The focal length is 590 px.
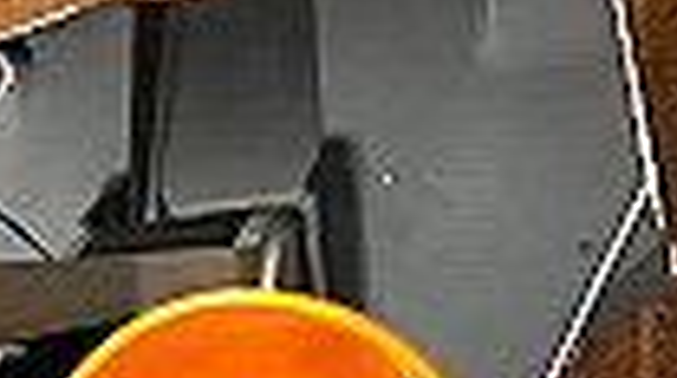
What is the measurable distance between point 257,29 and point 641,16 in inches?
16.76

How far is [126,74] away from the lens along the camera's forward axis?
561mm

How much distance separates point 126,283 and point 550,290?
26.3 centimetres

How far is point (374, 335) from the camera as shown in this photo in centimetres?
13.0

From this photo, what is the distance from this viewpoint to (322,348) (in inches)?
5.77

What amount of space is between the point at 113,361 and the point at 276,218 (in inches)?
11.89

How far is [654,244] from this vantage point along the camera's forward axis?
1.213 ft

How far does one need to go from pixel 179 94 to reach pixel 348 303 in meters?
0.272

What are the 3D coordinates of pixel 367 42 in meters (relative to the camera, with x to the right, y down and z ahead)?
(0.024, -0.117, 0.465)

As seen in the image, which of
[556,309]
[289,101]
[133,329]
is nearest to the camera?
[133,329]

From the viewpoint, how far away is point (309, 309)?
0.425 feet

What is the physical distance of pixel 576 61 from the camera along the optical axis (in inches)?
15.91

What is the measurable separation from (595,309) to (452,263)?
98 mm

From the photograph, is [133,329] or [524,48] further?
[524,48]

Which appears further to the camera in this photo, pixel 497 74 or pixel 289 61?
pixel 289 61

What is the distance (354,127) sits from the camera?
458 mm

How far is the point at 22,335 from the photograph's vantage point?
0.888ft

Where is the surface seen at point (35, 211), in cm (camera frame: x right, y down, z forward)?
(-28.6, 2.2, 57.1)

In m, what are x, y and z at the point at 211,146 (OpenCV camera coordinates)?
(-0.114, -0.038, 0.538)

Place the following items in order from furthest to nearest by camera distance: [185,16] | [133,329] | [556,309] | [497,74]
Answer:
[185,16] → [497,74] → [556,309] → [133,329]

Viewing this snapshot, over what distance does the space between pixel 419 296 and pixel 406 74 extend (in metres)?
0.167

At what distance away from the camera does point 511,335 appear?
1.284ft
